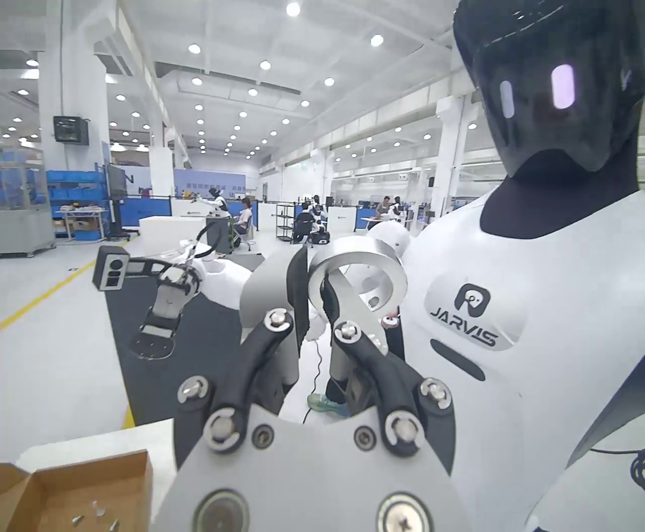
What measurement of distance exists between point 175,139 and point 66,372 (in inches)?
286.83

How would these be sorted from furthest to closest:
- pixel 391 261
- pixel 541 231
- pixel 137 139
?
pixel 137 139 > pixel 541 231 > pixel 391 261

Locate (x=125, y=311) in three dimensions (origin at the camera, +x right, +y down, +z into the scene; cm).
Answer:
(-82.6, 18.5, 101.9)

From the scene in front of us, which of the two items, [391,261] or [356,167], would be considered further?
[356,167]

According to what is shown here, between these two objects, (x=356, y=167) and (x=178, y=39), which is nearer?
(x=178, y=39)

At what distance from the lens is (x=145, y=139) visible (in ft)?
21.688

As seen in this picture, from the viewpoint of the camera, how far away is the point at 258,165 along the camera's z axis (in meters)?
7.665

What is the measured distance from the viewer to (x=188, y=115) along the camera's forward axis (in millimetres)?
6742

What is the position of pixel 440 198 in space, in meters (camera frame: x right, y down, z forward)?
(3.210, -1.813, 6.065)

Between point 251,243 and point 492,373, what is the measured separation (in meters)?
5.592

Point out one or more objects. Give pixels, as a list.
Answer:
- metal ring (352, 246)

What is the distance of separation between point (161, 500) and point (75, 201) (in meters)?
6.440

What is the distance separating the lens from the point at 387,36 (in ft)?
14.305

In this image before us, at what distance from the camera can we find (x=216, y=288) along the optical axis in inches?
20.23

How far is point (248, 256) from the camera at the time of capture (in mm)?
1483

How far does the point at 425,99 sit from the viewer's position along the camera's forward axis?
19.011 feet

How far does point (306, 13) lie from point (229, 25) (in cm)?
152.9

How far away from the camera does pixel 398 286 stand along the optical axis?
131 mm
